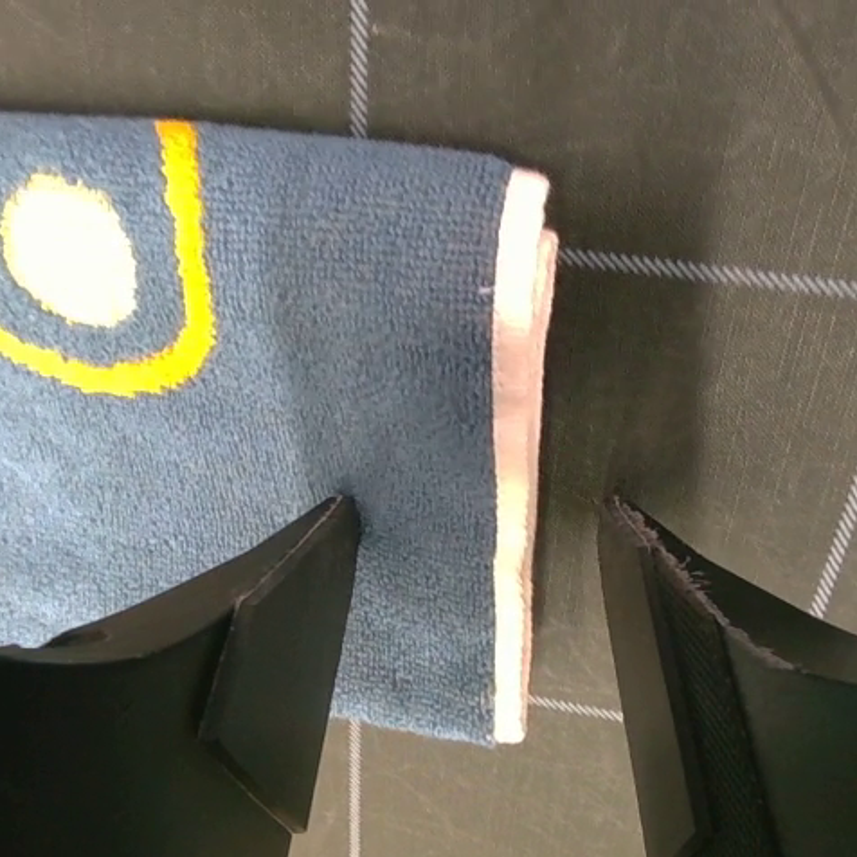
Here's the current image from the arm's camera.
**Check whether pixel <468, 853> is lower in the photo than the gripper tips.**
Yes.

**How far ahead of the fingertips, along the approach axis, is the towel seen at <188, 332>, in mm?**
21 millimeters.

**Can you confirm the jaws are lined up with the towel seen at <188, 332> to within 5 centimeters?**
No.

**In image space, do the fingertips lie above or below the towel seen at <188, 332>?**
Below.

